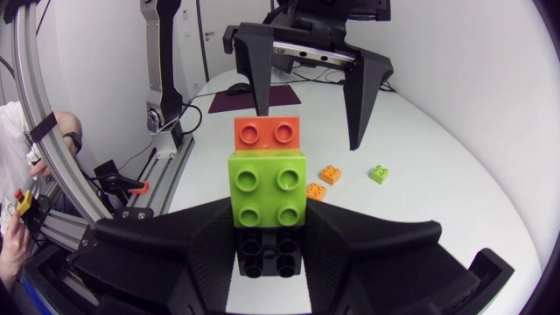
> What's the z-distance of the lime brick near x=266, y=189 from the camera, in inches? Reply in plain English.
Along the camera's viewing axis, the lime brick near x=266, y=189 is 3 in out.
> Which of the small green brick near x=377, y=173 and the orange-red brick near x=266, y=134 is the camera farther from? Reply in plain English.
Between the small green brick near x=377, y=173 and the orange-red brick near x=266, y=134, the greater distance from the camera belongs to the small green brick.
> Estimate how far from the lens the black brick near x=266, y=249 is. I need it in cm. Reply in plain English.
The distance from the camera to the black brick near x=266, y=249 is 9 cm.
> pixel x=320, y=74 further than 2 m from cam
Nope.
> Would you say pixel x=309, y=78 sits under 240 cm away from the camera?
Yep.
